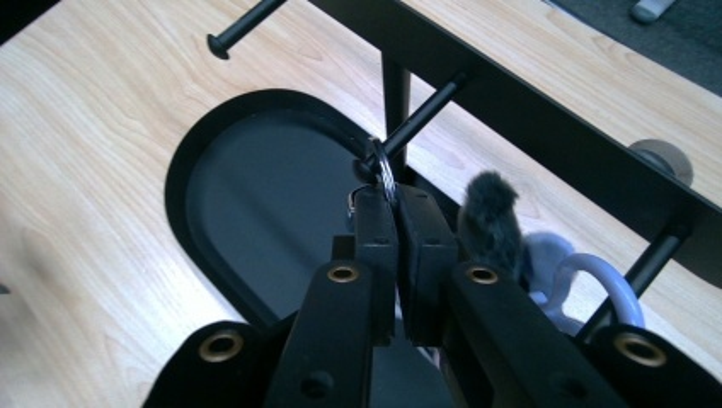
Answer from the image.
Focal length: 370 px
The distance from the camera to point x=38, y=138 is 13 inches.
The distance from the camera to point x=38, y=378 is 11 inches.
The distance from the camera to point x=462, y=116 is 12 inches.
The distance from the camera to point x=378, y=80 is 13 inches.
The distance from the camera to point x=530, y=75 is 12 inches.
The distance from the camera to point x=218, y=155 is 12 inches.
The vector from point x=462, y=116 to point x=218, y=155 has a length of 8 inches.
